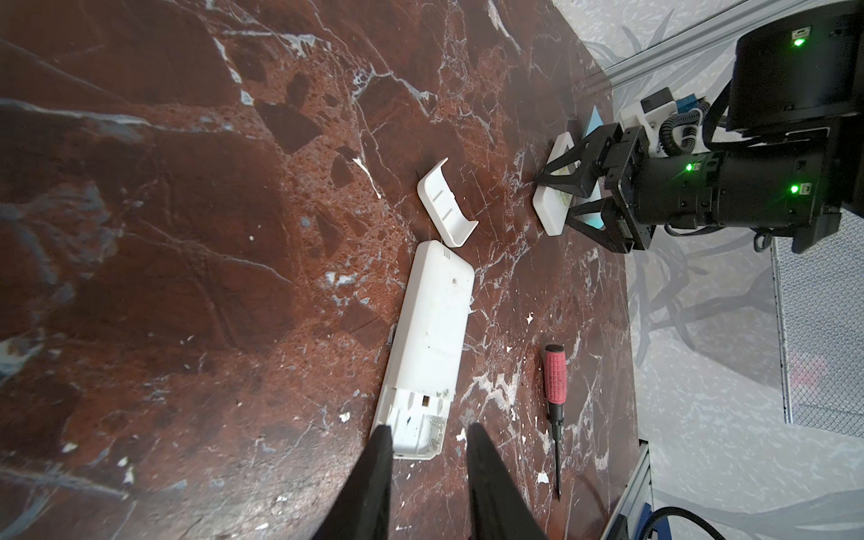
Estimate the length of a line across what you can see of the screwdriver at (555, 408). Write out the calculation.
True size ≈ 16.8 cm
Opposite edges: (554, 343), (558, 499)
Apparent size = √((558 − 554)² + (499 − 343)²) = 156 px
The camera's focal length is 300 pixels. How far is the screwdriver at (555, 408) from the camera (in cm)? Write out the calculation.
Depth = focal length × true size ÷ apparent size = 300 × 16.8 ÷ 156 = 32.3 cm
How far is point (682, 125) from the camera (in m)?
0.277
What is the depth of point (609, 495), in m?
0.462
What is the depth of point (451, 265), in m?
0.214
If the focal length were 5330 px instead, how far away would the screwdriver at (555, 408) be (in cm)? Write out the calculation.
Depth = focal length × true size ÷ apparent size = 5330 × 16.8 ÷ 156 = 574.0 cm
